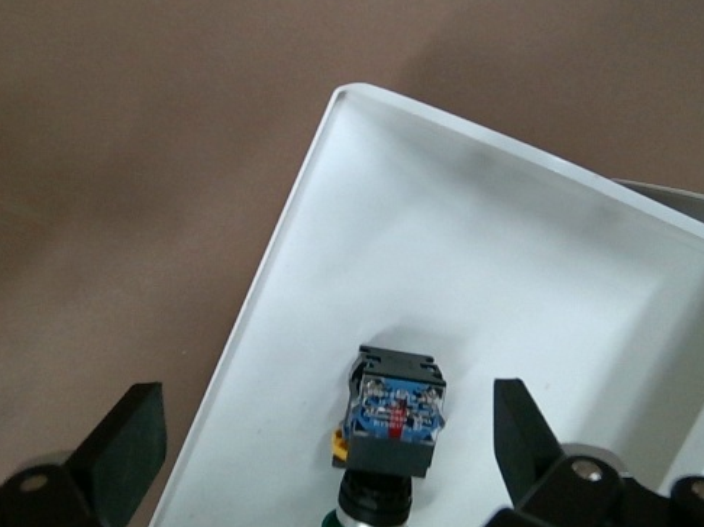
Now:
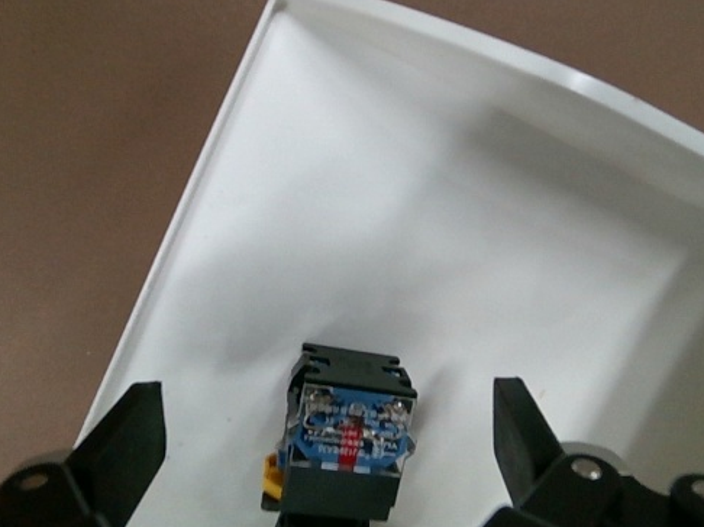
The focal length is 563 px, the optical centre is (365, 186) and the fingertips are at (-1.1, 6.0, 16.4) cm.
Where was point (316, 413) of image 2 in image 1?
[372, 397]
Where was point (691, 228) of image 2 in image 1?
[665, 256]
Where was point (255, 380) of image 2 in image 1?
[324, 373]
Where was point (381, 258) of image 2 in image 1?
[419, 280]
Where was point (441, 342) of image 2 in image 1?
[466, 345]
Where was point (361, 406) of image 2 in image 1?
[404, 392]
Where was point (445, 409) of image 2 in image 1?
[470, 393]
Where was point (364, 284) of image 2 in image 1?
[407, 302]
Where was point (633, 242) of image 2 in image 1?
[620, 266]
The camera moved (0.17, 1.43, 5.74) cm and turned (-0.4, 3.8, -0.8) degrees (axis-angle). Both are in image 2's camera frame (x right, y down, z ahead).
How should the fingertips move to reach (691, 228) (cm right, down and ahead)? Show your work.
Match in image 1: (665, 256)
Lens distortion: small
Without the rotation = (665, 256) rotated by (0.4, -3.8, 0.8) degrees = (617, 254)
Shift in x = 617 − 691 = -74 px
Pixels from centre = 617 − 365 = 252 px
Depth = (focal length × move right − pixels from centre × move ahead) / shift = (563 × 0.17 − 252 × 5.74) / (-74) = (95.71 − 1446.48) / (-74) = -1350.77 / (-74) = 18.3 cm
Right of the camera ≈ 10.8 cm
Down from the camera ≈ 1.4 cm
Offset = (right, down, depth) − fingertips = (10.8, 1.4, 18.3) − (-1.1, 6.0, 16.4) = (11.9, -4.6, 1.9) cm
Would closing now pinch that exact spot? no
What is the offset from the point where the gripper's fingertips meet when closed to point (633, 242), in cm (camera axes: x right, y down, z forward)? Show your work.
Match in image 1: (620, 266)
Lens distortion: small
Without the rotation = (620, 266) rotated by (0.4, -3.8, 0.8) degrees = (575, 263)
Shift in x = 575 − 633 = -58 px
Pixels from centre = 575 − 365 = 210 px
Depth = (focal length × move right − pixels from centre × move ahead) / shift = (563 × 0.17 − 210 × 5.74) / (-58) = (95.71 − 1205.4) / (-58) = -1109.69 / (-58) = 19.1 cm
Right of the camera = (x − centre x) × depth / focal length = (633 − 365) × 19.1 / 563 = 9.1 cm
Down from the camera = (y − centre y) × depth / focal length = (242 − 186) × 19.1 / 563 = 1.9 cm
Offset = (right, down, depth) − fingertips = (9.1, 1.9, 19.1) − (-1.1, 6.0, 16.4) = (10.2, -4.1, 2.7) cm
Would closing now pinch that exact spot? no
